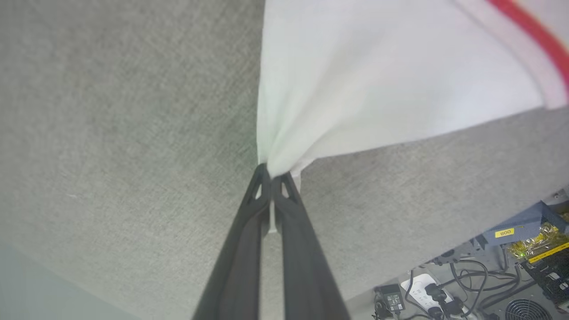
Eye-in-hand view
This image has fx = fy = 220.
Which one is closer up, point x=134, y=274 or point x=363, y=161?
=> Point x=363, y=161.
Along the viewing direction, how far away is point x=333, y=154?
=> Approximately 10 centimetres.
Find the distance between point x=124, y=53 and the camera.
=> Approximately 9 centimetres.
